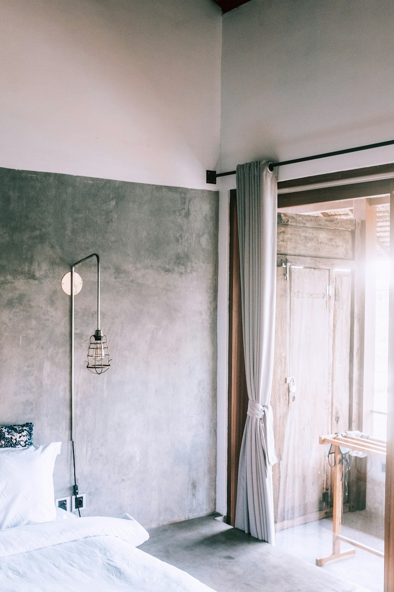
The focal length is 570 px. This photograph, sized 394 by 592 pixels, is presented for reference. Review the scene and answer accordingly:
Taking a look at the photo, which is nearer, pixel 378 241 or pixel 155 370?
pixel 378 241

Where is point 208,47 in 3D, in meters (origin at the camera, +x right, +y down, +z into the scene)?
(0.09, -1.86, 4.25)

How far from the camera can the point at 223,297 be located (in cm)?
427

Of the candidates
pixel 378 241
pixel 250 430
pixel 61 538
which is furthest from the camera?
pixel 250 430

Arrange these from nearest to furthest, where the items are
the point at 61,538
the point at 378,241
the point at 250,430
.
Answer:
1. the point at 61,538
2. the point at 378,241
3. the point at 250,430

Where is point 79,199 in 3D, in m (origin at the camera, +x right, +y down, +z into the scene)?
(-0.75, -0.62, 3.67)

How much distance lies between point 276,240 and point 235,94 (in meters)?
1.23

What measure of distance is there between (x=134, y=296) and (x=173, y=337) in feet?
1.44

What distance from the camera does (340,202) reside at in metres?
3.55

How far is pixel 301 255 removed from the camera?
379 centimetres

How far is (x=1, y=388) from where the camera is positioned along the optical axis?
11.1 ft

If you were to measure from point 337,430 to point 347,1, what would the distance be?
8.52 ft

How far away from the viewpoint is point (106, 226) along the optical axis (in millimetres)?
3779

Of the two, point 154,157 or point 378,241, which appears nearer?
point 378,241

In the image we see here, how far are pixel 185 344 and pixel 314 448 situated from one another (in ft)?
3.79

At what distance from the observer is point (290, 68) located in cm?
378

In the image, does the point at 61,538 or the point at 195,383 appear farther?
the point at 195,383

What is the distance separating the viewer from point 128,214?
388 cm

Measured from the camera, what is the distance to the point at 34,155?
3.50 metres

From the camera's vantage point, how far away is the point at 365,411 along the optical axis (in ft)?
11.0

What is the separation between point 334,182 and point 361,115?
0.42m

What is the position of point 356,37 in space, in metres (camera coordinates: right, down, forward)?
(0.94, -1.52, 3.34)

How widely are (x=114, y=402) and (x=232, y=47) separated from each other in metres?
2.72
